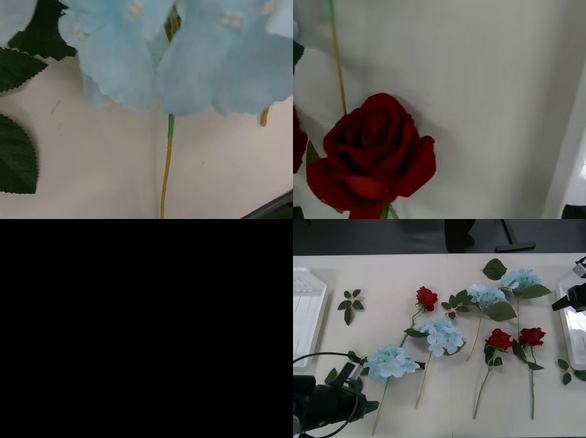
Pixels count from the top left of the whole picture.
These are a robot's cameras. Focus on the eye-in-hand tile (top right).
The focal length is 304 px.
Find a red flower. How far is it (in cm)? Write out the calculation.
Location: (372, 162)
Edge pixels: (326, 204), (414, 122)
Size in pixels = √((414 - 326)² + (204 - 122)²) = 120 px
True size ≈ 8.6 cm
Depth = focal length · true size / size in pixels = 304 · 8.6 / 120 = 21.8 cm
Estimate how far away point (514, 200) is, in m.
0.254
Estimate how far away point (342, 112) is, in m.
0.272
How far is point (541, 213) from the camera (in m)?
0.251
